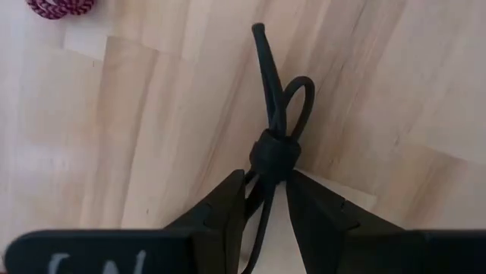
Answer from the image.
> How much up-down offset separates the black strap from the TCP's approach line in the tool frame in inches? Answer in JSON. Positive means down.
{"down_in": -0.8}
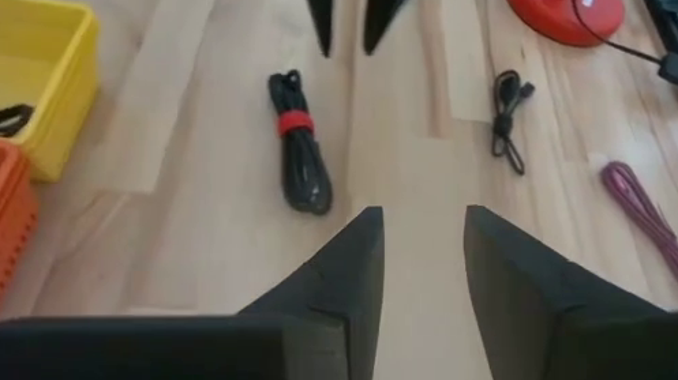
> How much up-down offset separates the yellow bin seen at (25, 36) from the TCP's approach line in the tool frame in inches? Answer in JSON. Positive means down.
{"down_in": -0.8}
